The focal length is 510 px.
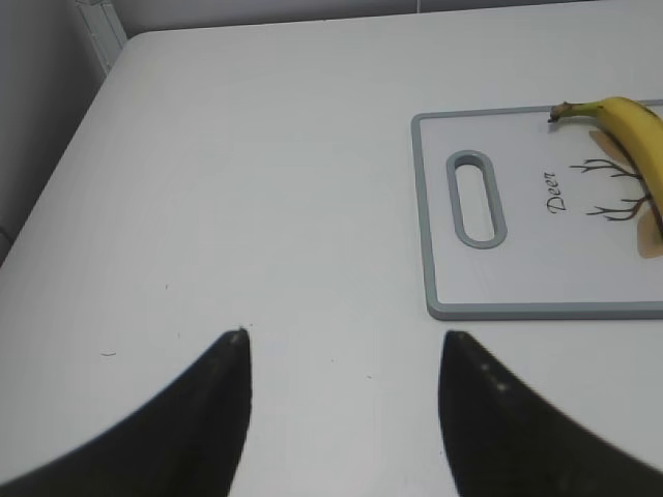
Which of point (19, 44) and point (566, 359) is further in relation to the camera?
point (19, 44)

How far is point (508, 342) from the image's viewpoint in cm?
35.5

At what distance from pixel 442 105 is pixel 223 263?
277 millimetres

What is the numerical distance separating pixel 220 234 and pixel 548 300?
27.1 centimetres

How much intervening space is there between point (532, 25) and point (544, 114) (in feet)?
0.55

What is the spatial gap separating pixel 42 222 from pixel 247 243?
206mm

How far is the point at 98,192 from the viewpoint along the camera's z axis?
50.1 cm

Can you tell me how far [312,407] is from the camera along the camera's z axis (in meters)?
0.34

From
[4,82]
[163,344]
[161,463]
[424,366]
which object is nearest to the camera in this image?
[161,463]

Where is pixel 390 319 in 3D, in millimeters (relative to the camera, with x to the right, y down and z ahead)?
(41, 64, 375)

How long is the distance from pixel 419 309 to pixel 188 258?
199 mm

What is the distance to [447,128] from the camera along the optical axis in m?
0.50

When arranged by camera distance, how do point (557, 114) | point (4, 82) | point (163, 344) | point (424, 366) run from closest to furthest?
point (424, 366), point (163, 344), point (557, 114), point (4, 82)

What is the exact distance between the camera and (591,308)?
361 mm

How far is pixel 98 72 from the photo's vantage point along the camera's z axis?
687 millimetres

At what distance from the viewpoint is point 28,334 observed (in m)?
0.40

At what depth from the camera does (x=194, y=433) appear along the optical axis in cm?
8.1

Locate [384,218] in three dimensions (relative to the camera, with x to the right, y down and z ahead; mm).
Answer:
(44, -12, 437)

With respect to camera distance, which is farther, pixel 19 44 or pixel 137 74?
pixel 137 74

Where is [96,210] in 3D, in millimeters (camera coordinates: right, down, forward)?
(-224, -21, 484)

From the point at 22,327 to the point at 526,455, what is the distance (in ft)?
1.44

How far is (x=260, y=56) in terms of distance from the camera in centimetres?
62.4
